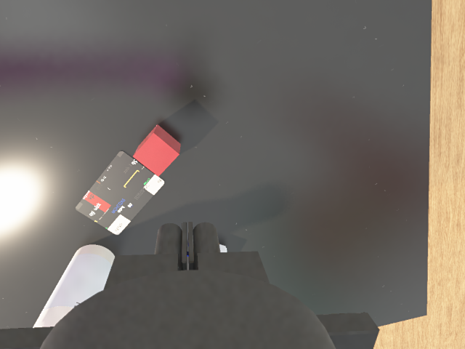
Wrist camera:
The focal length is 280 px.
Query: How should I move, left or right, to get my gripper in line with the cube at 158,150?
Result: left
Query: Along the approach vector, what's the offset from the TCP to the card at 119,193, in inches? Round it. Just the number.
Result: 7
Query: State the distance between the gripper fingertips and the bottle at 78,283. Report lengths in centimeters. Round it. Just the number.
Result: 20
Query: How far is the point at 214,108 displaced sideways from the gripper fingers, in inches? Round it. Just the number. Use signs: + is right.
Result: 1
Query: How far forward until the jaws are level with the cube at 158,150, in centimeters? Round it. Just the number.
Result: 14
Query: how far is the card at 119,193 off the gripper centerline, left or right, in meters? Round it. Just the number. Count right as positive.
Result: -0.07
